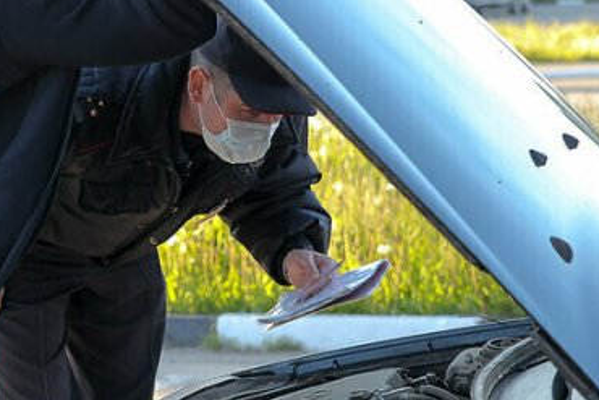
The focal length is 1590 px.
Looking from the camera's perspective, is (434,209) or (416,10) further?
(416,10)

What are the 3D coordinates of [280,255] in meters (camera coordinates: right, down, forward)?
(-0.04, 0.13, 3.78)

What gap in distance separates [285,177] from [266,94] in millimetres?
849

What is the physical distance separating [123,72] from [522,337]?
1.01 m

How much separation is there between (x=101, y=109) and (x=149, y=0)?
687 millimetres

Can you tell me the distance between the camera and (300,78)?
226 cm

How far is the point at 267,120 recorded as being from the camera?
124 inches

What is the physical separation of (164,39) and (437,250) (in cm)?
487

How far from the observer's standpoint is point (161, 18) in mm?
2657

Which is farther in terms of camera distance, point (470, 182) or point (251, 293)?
point (251, 293)

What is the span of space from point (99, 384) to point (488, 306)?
3386 mm

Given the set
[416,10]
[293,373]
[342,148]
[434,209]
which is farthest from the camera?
[342,148]

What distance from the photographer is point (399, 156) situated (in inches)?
86.9

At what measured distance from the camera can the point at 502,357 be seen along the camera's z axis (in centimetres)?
285

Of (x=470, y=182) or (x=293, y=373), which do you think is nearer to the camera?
(x=470, y=182)

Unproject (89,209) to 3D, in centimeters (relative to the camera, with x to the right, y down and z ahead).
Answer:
(-46, 2, 346)

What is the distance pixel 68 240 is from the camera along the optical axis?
3.58m

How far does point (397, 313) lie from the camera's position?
7093 millimetres

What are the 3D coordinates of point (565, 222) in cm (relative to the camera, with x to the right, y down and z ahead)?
(39, 3, 236)

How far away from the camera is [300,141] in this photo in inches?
151

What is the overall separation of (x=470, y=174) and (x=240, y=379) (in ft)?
3.92

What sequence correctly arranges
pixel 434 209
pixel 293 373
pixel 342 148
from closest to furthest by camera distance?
pixel 434 209 → pixel 293 373 → pixel 342 148

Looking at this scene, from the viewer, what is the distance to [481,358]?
303 centimetres
